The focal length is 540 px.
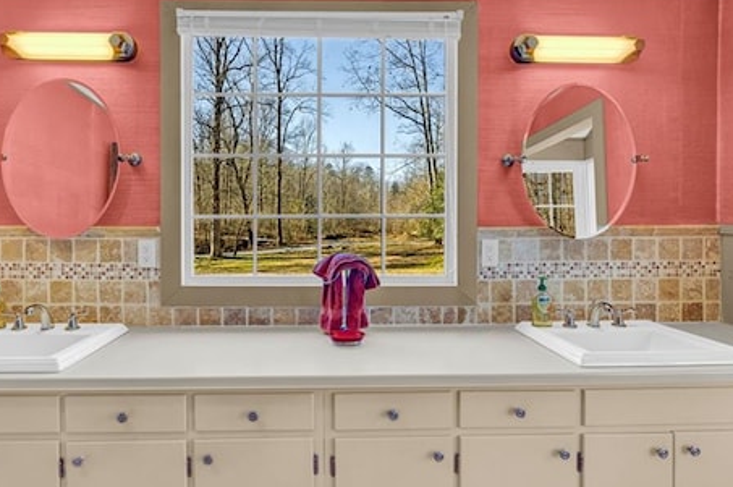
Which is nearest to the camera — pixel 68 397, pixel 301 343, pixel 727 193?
pixel 68 397

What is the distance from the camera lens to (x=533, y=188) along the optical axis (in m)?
2.45

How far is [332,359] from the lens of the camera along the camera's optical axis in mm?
1926

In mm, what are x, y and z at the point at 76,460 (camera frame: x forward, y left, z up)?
(1726, 934, -698)

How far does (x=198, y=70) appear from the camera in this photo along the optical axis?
251 cm

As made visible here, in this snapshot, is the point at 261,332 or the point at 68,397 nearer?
the point at 68,397

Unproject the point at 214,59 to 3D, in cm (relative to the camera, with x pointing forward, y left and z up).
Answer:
(275, 79, 96)

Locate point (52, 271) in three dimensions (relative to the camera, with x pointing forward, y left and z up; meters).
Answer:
(2.34, 1.39, -0.12)

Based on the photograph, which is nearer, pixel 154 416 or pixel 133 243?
pixel 154 416

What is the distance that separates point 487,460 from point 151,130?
6.19 feet

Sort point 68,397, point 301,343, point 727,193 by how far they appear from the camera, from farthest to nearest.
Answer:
1. point 727,193
2. point 301,343
3. point 68,397

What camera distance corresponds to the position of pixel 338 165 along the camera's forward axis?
2696mm

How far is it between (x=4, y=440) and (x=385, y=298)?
1492 mm

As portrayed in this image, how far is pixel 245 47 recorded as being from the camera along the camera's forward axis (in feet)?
8.56

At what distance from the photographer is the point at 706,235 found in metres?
2.56

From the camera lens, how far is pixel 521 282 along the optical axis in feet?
8.14

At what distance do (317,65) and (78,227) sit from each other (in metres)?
1.28

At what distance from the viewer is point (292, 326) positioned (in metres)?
2.41

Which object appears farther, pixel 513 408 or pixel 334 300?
pixel 334 300

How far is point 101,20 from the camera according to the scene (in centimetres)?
231

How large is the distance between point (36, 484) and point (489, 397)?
4.91 ft

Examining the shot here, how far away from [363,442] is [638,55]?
2034 mm

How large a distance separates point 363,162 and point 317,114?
347 mm
